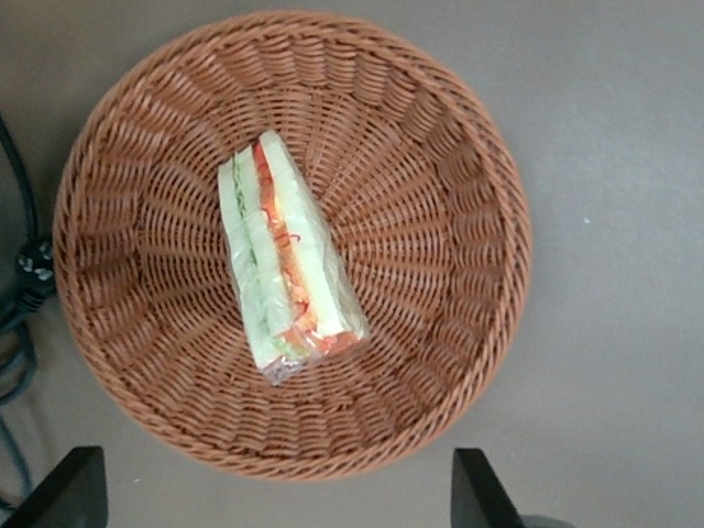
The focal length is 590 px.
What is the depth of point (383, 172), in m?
0.383
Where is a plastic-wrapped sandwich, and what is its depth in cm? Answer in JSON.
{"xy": [301, 308], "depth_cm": 29.5}
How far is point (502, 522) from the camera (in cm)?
11.3
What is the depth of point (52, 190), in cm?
41.2
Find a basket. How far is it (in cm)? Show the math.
Position in the image: (402, 157)
Edges: (55, 245), (528, 245)
Span in the image = 528 - 55 = 473 px
Real span ~ 28.8 cm
Distance from the camera = focal length * real span / span in the image = 590 * 28.8 / 473 = 35.9 cm
